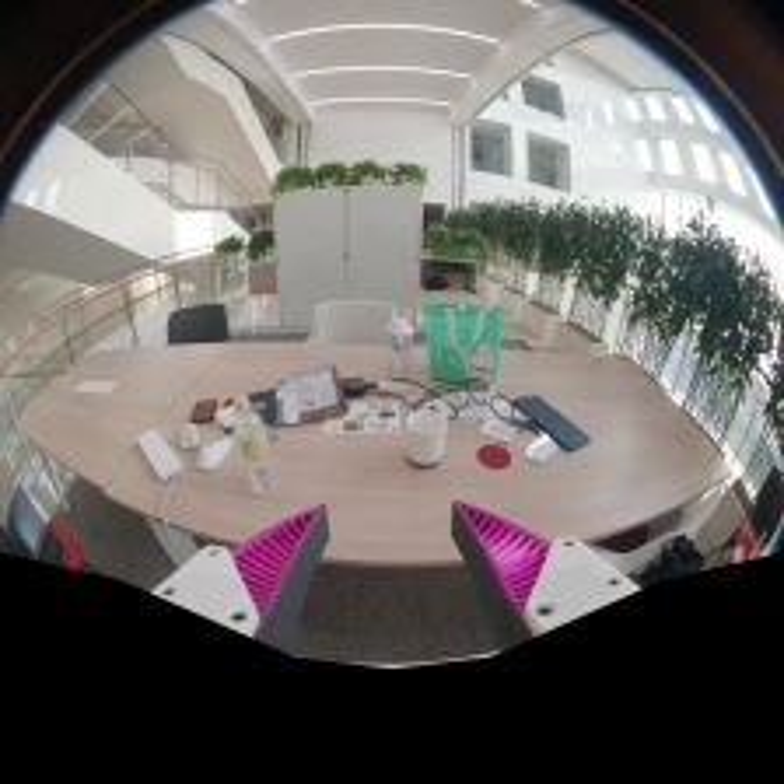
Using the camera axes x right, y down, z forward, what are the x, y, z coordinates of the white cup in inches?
(2.7, 3.5, 25.2)

